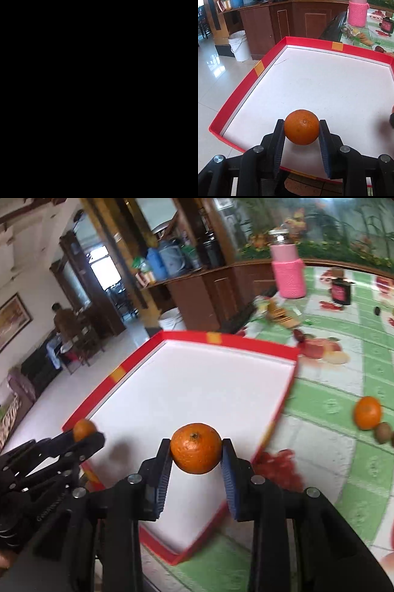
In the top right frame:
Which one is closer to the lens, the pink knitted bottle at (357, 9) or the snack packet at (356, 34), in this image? the snack packet
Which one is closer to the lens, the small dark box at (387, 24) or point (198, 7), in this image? the small dark box at (387, 24)
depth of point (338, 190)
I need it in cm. 12.2cm
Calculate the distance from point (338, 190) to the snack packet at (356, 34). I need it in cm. 36.1cm
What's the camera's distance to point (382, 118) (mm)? 174mm
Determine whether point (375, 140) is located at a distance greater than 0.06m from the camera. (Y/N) Y
